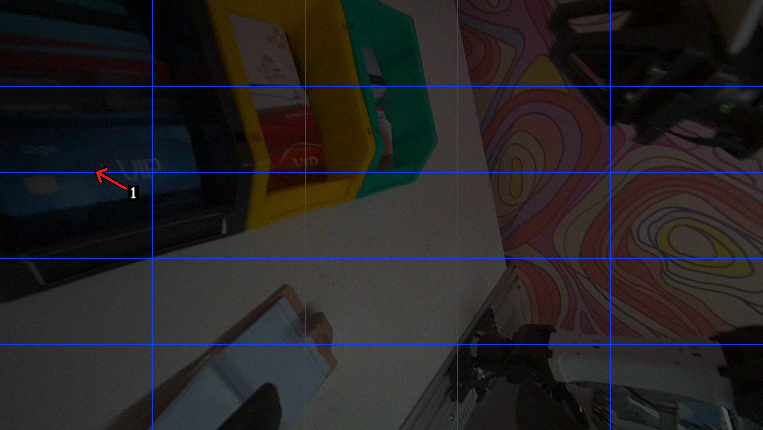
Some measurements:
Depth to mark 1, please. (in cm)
approx. 17.2 cm
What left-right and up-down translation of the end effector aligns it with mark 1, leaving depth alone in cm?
17.9 cm left, 4.4 cm up
